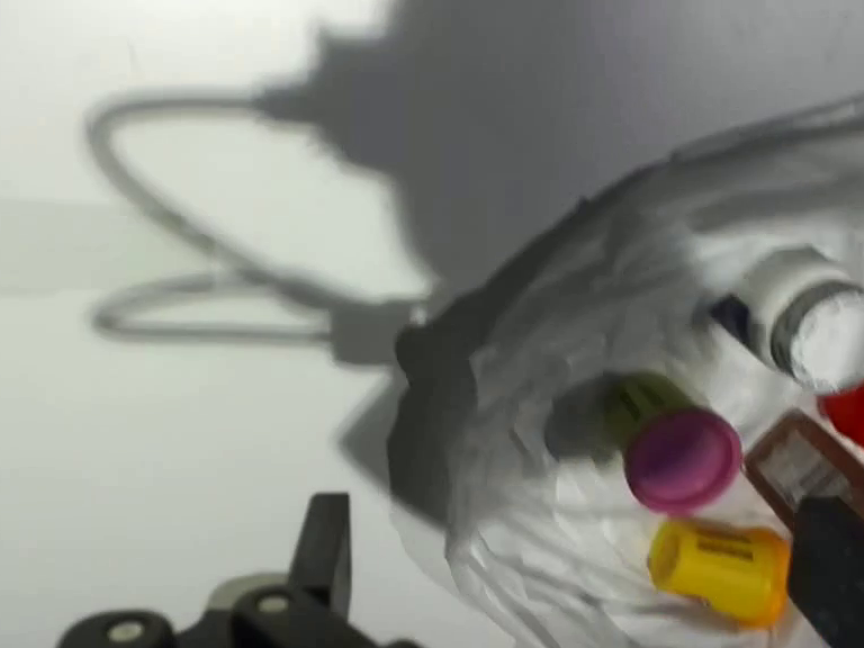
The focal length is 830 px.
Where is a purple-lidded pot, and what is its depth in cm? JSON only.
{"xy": [682, 458], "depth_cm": 35.7}
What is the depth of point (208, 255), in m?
0.350
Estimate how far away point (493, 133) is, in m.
0.336
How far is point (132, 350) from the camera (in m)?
0.368
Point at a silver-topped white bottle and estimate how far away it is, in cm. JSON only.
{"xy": [821, 326], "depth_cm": 30.1}
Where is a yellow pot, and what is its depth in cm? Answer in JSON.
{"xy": [720, 567], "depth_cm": 40.8}
